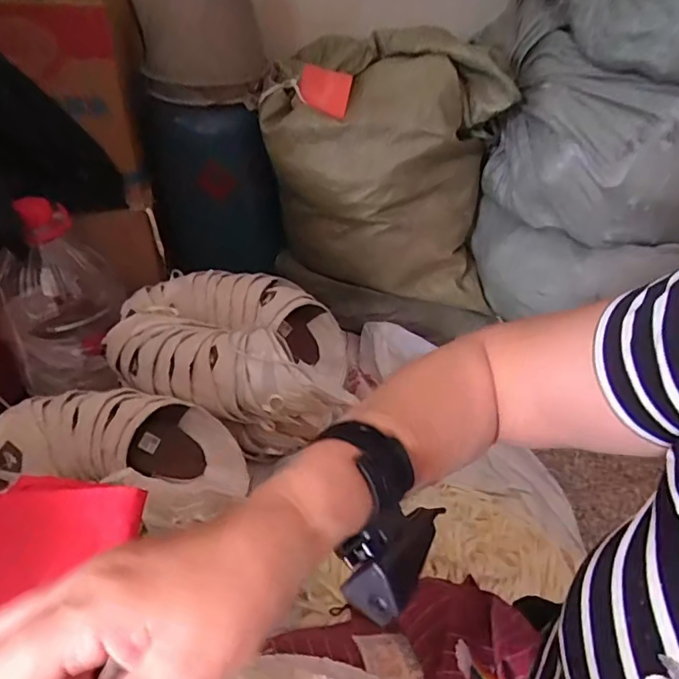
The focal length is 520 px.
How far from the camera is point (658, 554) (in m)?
0.220

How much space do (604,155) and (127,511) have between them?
1082mm

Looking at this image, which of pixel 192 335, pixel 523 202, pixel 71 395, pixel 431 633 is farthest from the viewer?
pixel 523 202

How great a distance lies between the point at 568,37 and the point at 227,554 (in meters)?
1.371

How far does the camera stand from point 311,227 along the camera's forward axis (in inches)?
45.85

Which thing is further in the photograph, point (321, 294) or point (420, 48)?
point (321, 294)

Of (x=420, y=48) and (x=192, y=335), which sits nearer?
(x=192, y=335)

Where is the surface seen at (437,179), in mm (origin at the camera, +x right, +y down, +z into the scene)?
(222, -361, 1184)

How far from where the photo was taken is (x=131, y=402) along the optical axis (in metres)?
0.772

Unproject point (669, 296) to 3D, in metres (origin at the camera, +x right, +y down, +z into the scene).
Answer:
(0.168, -0.022, 0.266)

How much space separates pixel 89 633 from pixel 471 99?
116.4 cm

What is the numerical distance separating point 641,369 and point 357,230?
2.971 ft

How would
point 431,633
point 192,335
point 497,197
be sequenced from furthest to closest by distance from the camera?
point 497,197
point 192,335
point 431,633

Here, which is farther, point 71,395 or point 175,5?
point 175,5

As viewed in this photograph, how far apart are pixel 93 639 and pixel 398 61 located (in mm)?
1220

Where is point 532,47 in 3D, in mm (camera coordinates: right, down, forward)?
(528, -796, 1430)

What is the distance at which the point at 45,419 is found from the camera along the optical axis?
0.722 m

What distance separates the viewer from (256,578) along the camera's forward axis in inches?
8.45

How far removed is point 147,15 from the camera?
101.6 centimetres

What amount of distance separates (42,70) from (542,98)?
1002 millimetres

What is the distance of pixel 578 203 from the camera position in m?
1.117

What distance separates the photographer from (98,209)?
1041 millimetres

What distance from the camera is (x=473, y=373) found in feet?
1.139
